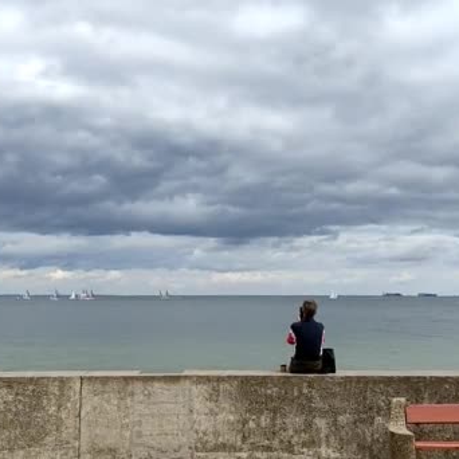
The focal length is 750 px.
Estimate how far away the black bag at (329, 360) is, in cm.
680.5
